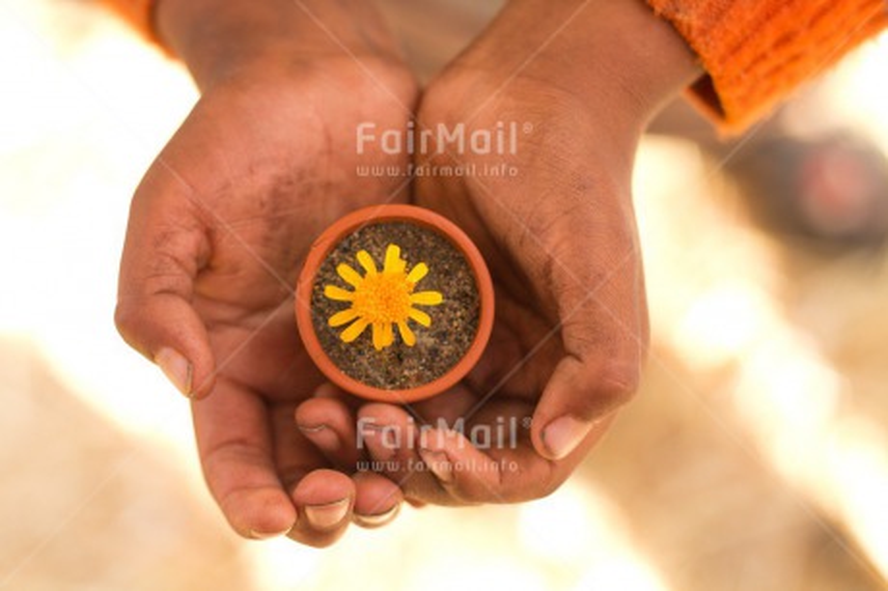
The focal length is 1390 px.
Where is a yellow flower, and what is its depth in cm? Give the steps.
Location: (383, 298)
Edge pixels: (331, 317), (441, 294)
Size in the image = √((441 − 331)² + (317 − 294)²) = 112 px
Physical size ≈ 2.8 cm
Depth = focal length × physical size / size in the image = 1390 × 2.8 / 112 = 34.7 cm
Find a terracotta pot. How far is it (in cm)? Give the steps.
Location: (394, 217)
Edge pixels: (321, 234), (470, 367)
Size in the image = √((470 − 321)² + (367 − 234)²) = 200 px
Physical size ≈ 5.0 cm
Depth = focal length × physical size / size in the image = 1390 × 5.0 / 200 = 34.8 cm
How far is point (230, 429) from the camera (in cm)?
34.4
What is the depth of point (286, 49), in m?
0.38
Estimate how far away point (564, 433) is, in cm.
32.2
